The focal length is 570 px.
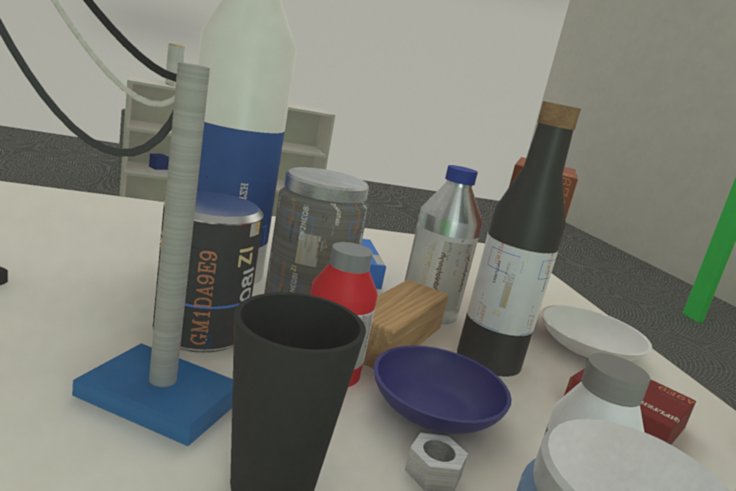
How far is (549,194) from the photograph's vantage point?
1.500ft

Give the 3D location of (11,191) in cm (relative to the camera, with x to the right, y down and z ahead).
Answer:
(-44.4, -6.7, 71.1)

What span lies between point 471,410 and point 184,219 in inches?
9.81

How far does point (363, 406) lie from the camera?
16.18 inches

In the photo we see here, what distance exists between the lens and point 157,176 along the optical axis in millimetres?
1959

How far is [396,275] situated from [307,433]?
418 millimetres

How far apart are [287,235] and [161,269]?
0.176m

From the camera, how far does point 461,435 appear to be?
1.316ft

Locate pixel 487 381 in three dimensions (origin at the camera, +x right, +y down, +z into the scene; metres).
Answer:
(0.093, 0.105, 0.442)

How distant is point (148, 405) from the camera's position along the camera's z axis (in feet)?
1.121

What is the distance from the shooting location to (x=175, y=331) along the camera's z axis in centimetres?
35.3

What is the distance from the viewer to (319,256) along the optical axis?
0.503m

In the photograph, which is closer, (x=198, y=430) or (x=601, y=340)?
(x=198, y=430)

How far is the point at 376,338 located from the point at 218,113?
9.59 inches

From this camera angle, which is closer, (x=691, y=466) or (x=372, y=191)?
(x=691, y=466)

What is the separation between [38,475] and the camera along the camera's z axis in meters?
0.295

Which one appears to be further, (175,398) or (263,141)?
(263,141)
